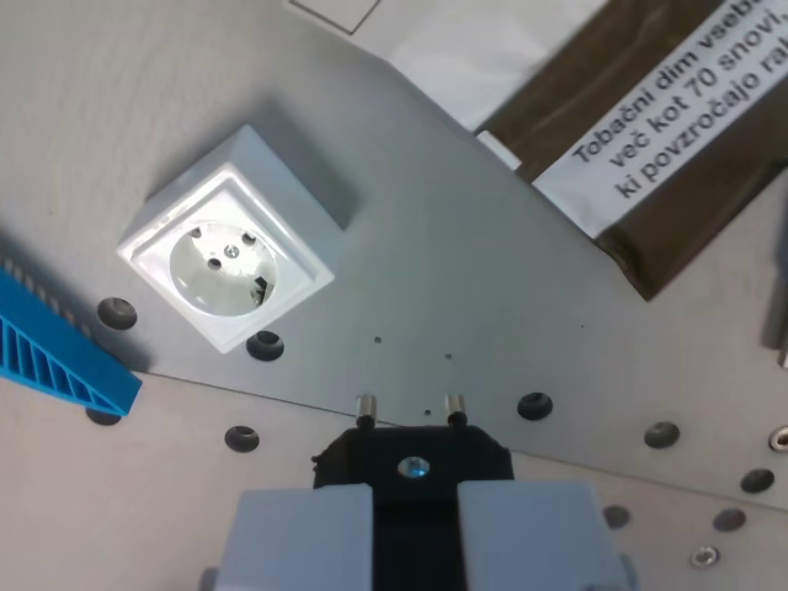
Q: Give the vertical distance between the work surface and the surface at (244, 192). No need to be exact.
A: 5 centimeters
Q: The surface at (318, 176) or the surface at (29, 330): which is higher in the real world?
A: the surface at (29, 330)
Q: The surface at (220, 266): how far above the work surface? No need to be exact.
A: 3 centimeters
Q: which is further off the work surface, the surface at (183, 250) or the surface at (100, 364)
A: the surface at (183, 250)
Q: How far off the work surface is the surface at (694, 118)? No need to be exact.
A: 2 centimeters
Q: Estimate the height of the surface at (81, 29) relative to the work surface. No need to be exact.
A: 0 centimeters
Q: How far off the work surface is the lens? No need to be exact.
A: 31 centimeters
